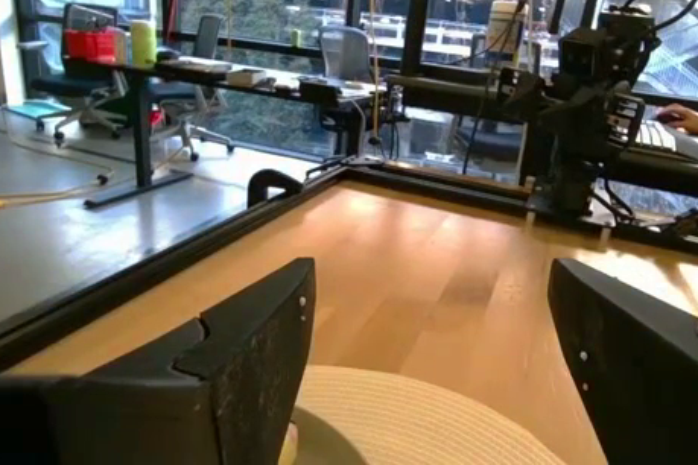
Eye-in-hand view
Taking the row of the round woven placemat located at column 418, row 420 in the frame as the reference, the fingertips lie above it.
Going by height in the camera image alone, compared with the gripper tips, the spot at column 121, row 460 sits lower.
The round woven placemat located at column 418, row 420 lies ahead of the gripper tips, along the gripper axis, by 15.8 centimetres.
